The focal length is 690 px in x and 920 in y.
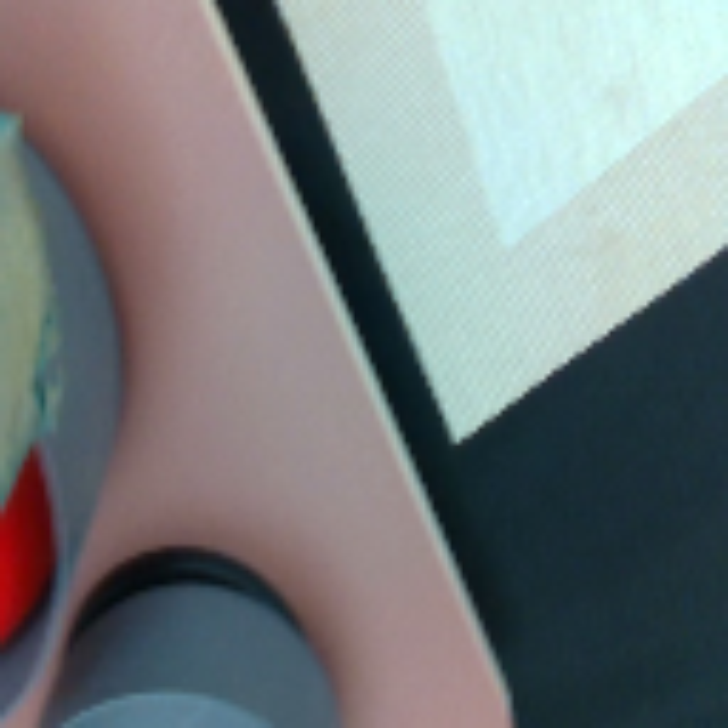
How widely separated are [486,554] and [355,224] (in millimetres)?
117

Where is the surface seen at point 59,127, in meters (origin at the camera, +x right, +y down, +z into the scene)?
(-0.100, -0.060, 0.231)

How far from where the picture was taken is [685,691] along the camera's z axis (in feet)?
1.006

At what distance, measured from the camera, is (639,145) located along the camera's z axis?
0.759 ft

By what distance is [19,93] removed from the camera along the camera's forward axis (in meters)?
0.228

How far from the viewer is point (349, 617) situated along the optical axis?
0.913 ft

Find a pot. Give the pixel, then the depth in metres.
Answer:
(184, 639), 0.243 metres

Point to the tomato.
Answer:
(19,554)

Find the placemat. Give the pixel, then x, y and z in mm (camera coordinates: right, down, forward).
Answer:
(543,145), at (60, -57, 232)

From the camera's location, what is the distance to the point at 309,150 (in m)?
0.236

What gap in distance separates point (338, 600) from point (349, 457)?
48 mm

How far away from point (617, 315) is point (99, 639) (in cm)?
20.7

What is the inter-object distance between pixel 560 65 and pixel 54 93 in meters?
0.164

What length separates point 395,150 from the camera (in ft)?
0.767

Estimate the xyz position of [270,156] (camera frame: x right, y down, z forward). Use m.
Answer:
(-0.030, -0.053, 0.227)

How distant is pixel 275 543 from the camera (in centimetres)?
27.1

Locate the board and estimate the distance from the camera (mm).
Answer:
(287, 344), 253 mm

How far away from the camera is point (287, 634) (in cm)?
26.6
